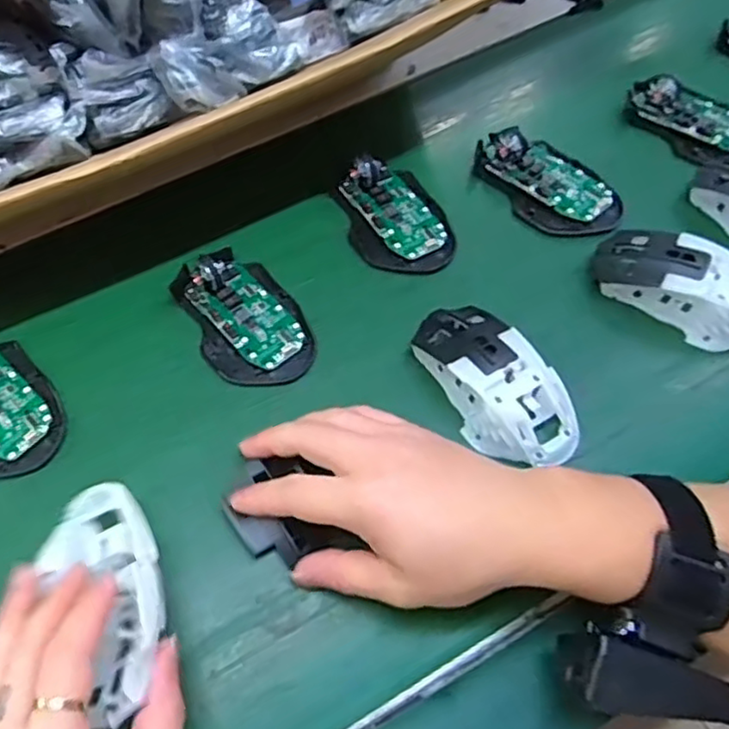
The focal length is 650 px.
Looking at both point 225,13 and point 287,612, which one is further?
point 225,13

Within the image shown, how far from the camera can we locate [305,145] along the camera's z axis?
72.1 centimetres

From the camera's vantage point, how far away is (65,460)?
38.9cm

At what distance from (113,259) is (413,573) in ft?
1.770

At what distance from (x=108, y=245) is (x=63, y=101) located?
0.314m

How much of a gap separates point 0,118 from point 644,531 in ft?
1.452

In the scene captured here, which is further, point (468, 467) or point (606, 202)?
point (606, 202)

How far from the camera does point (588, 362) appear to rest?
1.673 ft

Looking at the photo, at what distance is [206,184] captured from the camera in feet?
2.362

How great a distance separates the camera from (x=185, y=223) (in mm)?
731

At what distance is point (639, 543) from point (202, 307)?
28.7cm

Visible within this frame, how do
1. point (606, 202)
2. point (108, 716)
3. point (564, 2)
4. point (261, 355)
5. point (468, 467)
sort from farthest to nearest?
point (564, 2) → point (606, 202) → point (261, 355) → point (468, 467) → point (108, 716)

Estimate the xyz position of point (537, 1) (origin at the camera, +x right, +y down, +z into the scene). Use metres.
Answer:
(0.160, -0.362, 0.652)

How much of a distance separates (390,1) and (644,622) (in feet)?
1.440

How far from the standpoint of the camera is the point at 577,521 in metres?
0.338

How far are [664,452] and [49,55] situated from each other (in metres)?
0.506

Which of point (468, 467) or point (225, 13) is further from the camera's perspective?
point (225, 13)

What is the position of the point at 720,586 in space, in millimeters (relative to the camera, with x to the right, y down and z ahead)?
(148, 94, 327)

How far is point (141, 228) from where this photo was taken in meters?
0.711

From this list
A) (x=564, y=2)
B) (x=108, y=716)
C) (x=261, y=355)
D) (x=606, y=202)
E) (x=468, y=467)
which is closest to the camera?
(x=108, y=716)

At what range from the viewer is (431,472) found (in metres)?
0.338

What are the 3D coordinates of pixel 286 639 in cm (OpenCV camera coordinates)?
(-4.8, 14.5, 35.9)

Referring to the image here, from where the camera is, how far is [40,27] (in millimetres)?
387
